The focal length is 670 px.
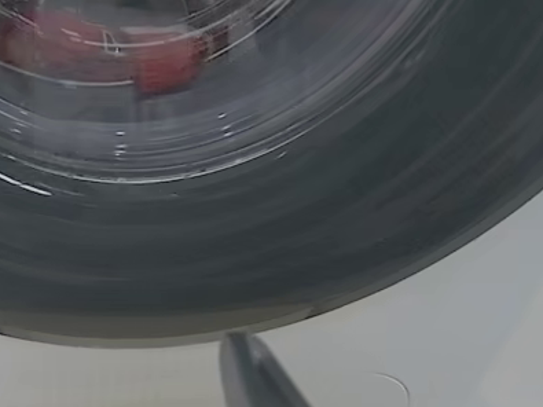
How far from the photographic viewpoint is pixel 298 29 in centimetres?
38.0

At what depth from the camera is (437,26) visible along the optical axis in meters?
0.338

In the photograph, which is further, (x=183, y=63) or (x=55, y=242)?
(x=183, y=63)

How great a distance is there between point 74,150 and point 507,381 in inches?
21.64

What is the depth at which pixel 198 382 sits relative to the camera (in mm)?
454

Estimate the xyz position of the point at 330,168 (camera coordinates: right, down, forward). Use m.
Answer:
(0.027, -0.016, 0.350)

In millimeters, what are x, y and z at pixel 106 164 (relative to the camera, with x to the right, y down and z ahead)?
(-86, -21, 352)

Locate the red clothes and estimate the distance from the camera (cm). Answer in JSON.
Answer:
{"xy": [91, 46], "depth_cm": 38.8}

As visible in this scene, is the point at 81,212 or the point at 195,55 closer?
the point at 81,212

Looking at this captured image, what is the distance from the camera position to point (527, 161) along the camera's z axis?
360mm

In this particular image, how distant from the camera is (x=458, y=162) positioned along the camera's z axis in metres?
0.355

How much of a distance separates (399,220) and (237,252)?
8.0 centimetres

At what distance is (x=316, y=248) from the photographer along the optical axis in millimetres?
360

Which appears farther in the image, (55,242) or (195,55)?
(195,55)

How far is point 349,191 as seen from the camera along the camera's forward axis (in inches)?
13.90

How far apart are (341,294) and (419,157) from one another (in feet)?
0.270

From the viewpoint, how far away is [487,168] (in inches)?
14.07

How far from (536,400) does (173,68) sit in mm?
522
